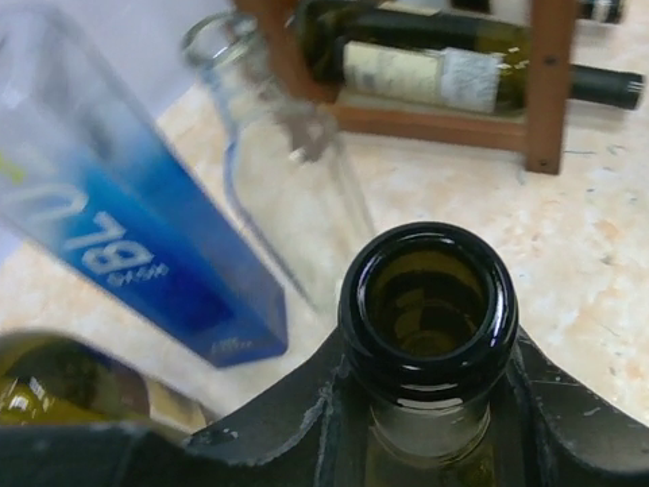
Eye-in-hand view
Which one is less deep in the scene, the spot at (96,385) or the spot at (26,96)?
The spot at (26,96).

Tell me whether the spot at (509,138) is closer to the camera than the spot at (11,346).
No.

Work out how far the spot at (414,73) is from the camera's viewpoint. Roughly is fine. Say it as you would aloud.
Forty-seven centimetres.

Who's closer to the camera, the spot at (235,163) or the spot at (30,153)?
The spot at (30,153).

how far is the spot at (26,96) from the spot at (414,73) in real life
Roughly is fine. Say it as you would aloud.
Thirty-one centimetres.

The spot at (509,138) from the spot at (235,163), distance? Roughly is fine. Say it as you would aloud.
Twenty-four centimetres.

